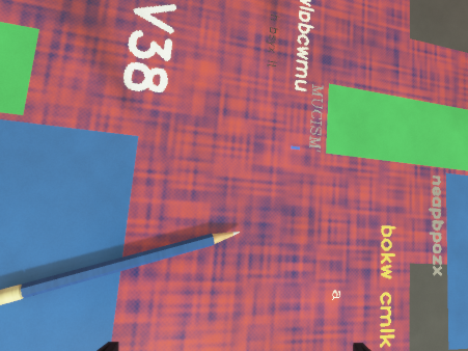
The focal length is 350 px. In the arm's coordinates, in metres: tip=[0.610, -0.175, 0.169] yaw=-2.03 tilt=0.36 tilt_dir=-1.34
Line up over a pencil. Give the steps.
Pencil: pixel (109, 267)
Spot straight below the gripper: (203, 286)
Error right in the picture ≈ -0.060 m
Error up in the picture ≈ 0.017 m
Picture right, in the arm's axes = (cos(yaw), sin(yaw)) = (cos(-2.03), sin(-2.03)) = (-0.443, -0.896)
Picture up, in the arm's axes = (-sin(yaw), cos(yaw)) = (0.896, -0.443)
Move = error right · picture right + error up · picture up = -0.060 · (-0.443, -0.896) + 0.017 · (0.896, -0.443) = (0.042, 0.046) m
Goal = tip + move = (0.610, -0.175) + (0.042, 0.046) = (0.652, -0.129) m
Length of the move = √(0.042² + 0.046²) = 0.062 m
Lined up before moving (within 0.02 m)? 0.062 ≥ 0.02, so no
